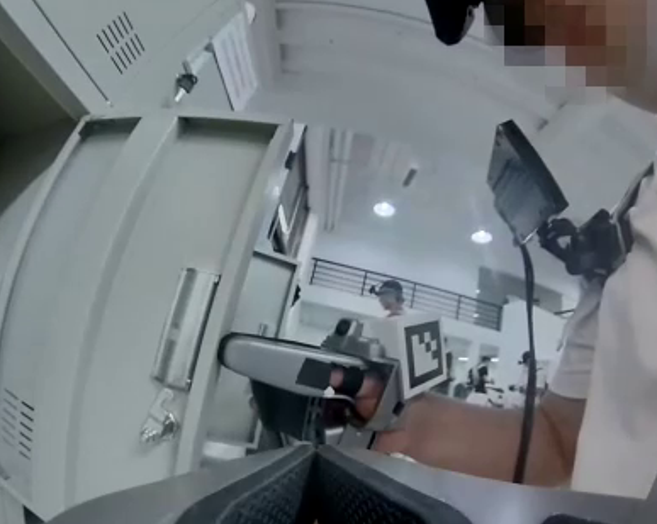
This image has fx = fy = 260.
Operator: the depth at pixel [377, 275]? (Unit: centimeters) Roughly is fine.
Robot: about 690 centimeters
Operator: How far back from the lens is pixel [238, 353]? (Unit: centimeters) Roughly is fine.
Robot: about 15 centimeters
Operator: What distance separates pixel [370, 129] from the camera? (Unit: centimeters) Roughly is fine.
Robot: about 166 centimeters
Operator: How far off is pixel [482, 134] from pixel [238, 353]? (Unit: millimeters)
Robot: about 2029 millimeters
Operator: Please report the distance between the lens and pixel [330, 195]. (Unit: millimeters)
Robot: about 6288 millimeters
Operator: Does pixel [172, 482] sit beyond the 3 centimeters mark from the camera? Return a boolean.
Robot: true
